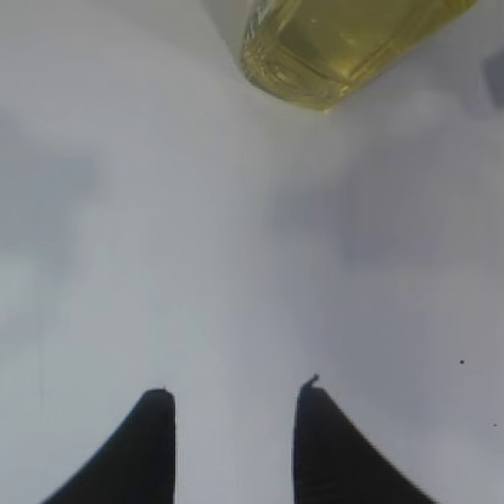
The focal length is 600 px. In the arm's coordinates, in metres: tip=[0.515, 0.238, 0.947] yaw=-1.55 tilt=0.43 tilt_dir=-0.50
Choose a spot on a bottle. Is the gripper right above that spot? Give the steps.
Bottle: at (341, 42)
Going straight down, the gripper lands at: (149, 337)
Offset right in the picture: about 0.075 m
Offset up in the picture: about 0.129 m
Picture right, in the arm's axes = (cos(yaw), sin(yaw)) = (cos(-1.55), sin(-1.55)) = (0.021, -1.000)
Picture up, in the arm's axes = (-sin(yaw), cos(yaw)) = (1.000, 0.021)
Move = offset right * picture right + offset up * picture up = 0.075 * (0.021, -1.000) + 0.129 * (1.000, 0.021) = (0.131, -0.072) m
New position = tip + move = (0.515, 0.238) + (0.131, -0.072) = (0.646, 0.166) m
Distance to move = sqrt(0.131^2 + (-0.072)^2) = 0.149 m
Lined up (within 0.02 m)? 0.149 >= 0.02, so no
